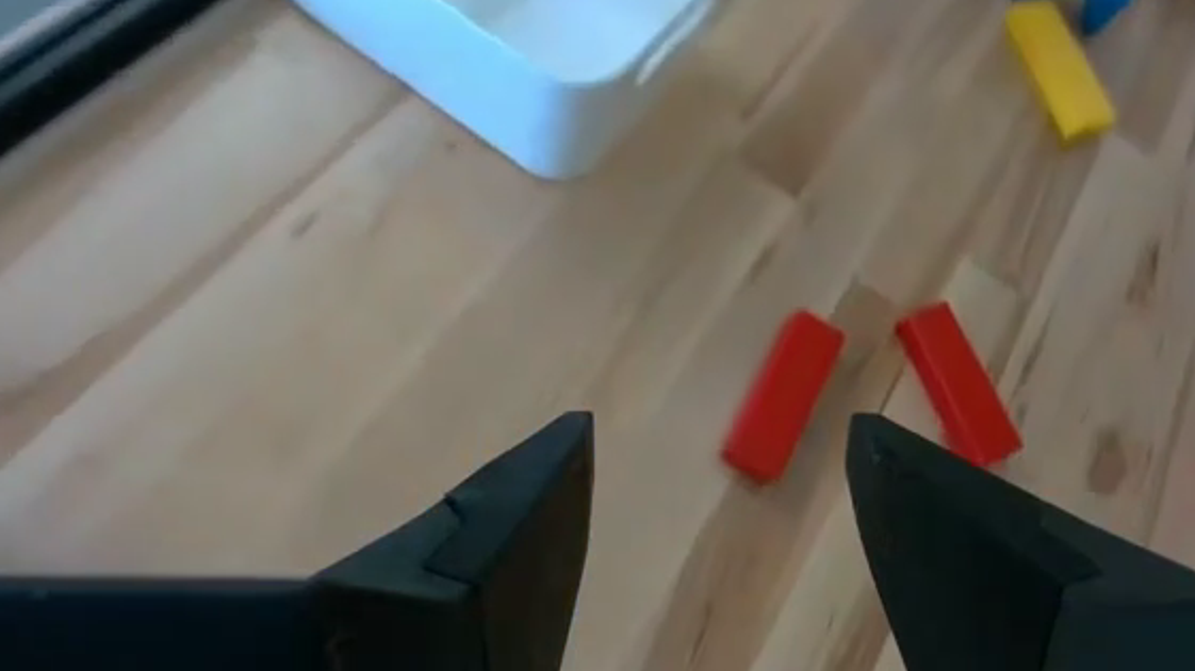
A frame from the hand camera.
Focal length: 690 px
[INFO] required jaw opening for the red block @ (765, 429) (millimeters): 26
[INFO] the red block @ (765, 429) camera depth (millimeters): 286
